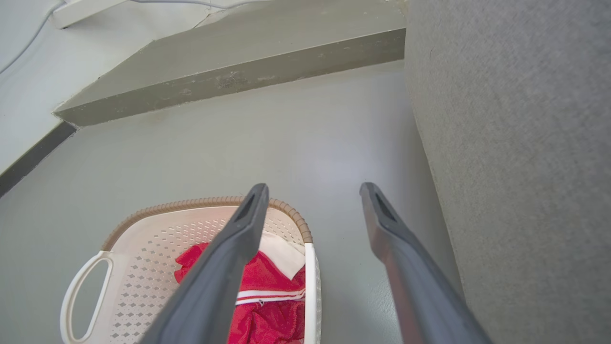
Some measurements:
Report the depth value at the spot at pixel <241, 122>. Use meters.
Somewhere near 0.577 m.
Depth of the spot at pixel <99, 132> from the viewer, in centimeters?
Looks like 71.8 cm.
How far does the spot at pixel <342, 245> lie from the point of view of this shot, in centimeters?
Roughly 36.1 cm.
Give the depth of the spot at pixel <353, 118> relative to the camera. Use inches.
The spot at pixel <353, 118> sits about 19.1 in away.
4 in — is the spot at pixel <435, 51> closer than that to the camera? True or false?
False
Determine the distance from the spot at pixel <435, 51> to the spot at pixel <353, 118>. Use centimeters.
It comes to 24.5 cm.
